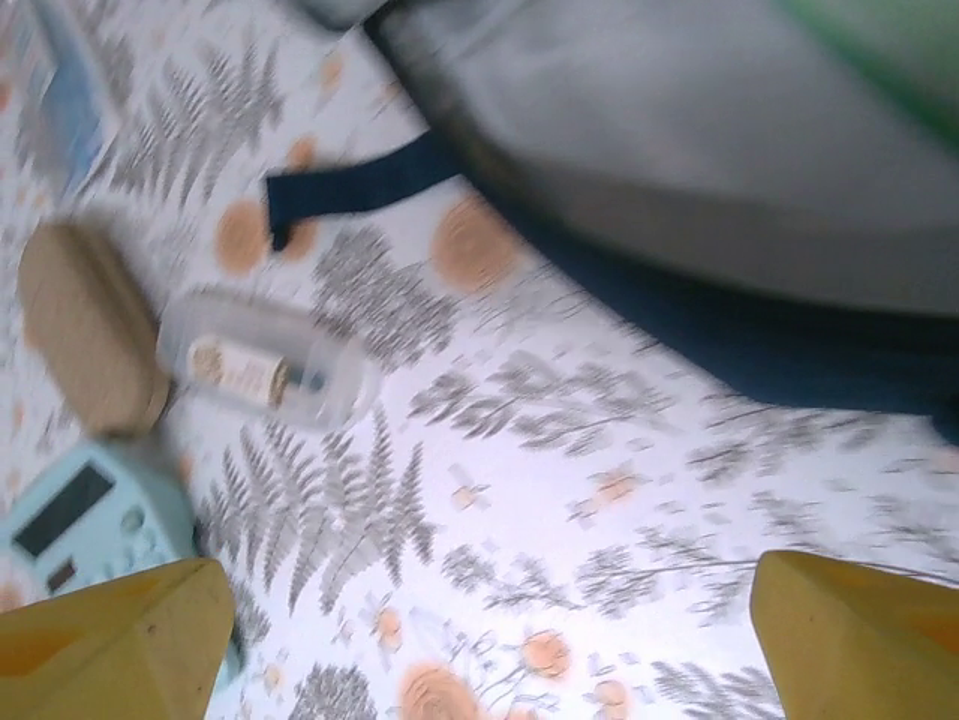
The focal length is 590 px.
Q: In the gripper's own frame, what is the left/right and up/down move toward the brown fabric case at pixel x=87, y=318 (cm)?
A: Left: 21.6 centimetres; down: 4.2 centimetres
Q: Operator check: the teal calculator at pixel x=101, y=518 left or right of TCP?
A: Left
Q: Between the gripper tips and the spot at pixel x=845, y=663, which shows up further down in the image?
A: The spot at pixel x=845, y=663
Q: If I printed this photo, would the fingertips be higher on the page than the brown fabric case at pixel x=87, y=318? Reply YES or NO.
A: NO
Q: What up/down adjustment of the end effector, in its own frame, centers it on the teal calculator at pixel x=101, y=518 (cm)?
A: Down: 13.7 centimetres
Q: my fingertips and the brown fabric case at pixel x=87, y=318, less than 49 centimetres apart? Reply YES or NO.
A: YES
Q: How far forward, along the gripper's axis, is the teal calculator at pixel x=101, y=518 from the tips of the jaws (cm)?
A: 17.8 centimetres
